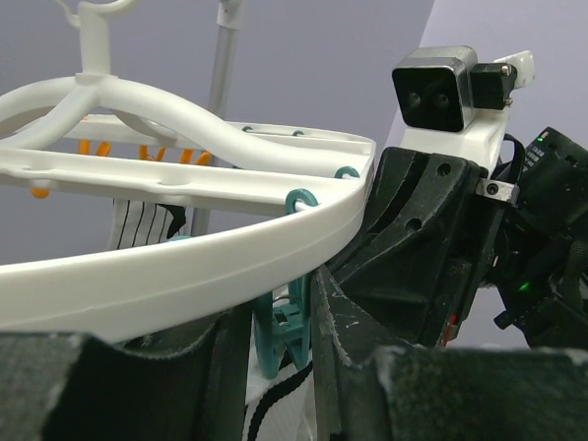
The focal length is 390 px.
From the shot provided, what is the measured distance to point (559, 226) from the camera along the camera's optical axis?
238 mm

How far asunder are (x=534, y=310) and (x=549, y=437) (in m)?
0.272

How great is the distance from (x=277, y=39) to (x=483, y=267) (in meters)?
0.583

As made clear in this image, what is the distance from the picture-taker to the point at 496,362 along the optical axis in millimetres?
33

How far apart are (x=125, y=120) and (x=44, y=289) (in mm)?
194

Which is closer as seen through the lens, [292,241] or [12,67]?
[292,241]

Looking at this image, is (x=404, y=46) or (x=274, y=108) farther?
(x=404, y=46)

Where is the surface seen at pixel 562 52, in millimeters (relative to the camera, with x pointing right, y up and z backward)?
(459, 287, -646)

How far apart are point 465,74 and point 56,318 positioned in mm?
215

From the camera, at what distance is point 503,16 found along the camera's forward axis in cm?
71.4

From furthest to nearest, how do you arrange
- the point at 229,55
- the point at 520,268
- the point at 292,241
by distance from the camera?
the point at 229,55, the point at 520,268, the point at 292,241

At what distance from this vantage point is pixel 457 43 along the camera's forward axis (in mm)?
789

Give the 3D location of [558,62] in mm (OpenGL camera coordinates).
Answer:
(456, 272, -651)

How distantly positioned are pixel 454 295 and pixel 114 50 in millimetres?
542

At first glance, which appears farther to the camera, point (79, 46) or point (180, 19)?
point (180, 19)

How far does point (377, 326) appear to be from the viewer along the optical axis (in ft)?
0.285

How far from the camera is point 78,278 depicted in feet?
0.225

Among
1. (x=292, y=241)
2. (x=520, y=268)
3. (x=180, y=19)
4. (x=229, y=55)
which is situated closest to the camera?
(x=292, y=241)

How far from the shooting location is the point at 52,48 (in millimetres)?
481

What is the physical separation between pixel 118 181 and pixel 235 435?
0.104 meters

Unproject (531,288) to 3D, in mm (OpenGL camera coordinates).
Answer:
(162, -47, -258)

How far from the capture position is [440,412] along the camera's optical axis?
30mm

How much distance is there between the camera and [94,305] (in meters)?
0.071
